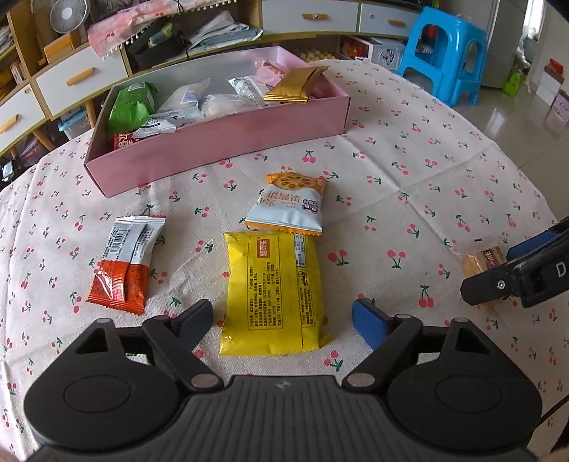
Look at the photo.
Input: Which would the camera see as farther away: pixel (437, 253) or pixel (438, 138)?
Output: Pixel (438, 138).
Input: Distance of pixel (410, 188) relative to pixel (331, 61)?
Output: 11.7 in.
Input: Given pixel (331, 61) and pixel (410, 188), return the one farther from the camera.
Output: Pixel (331, 61).
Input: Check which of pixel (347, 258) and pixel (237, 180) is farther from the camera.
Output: Pixel (237, 180).
